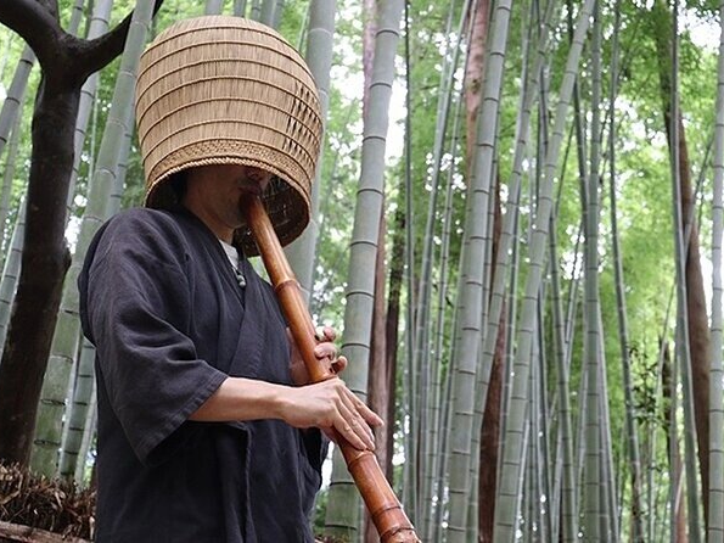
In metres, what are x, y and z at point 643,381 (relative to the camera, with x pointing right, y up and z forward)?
(2.39, -0.93, 8.44)

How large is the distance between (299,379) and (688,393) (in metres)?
2.94

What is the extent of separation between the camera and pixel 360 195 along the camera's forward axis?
1972 mm

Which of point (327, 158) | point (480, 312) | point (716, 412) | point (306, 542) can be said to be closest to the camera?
point (306, 542)

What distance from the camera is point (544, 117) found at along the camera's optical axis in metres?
3.83

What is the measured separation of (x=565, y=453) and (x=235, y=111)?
3.03 m

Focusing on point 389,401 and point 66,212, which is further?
point 389,401

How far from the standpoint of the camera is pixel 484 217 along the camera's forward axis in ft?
8.96

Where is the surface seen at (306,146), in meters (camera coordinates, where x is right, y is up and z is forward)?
(-0.07, 0.15, 1.20)

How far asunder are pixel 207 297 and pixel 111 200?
5.01 feet

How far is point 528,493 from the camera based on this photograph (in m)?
5.09

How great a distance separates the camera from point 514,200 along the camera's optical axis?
11.1ft

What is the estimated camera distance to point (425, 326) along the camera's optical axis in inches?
174

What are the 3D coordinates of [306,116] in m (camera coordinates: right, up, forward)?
(-0.07, 0.19, 1.20)

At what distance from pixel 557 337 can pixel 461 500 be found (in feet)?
4.87

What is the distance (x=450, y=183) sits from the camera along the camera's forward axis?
4.50m

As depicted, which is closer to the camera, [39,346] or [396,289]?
[39,346]

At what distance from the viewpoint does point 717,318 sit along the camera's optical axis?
3716 mm

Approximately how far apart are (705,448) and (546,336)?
2248 mm

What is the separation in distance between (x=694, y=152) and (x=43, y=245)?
18.8 ft

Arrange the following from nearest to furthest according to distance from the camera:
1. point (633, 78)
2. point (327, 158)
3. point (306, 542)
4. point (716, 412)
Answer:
point (306, 542) < point (716, 412) < point (633, 78) < point (327, 158)

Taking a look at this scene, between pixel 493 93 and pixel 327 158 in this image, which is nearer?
pixel 493 93

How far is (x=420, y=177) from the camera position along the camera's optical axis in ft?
23.3
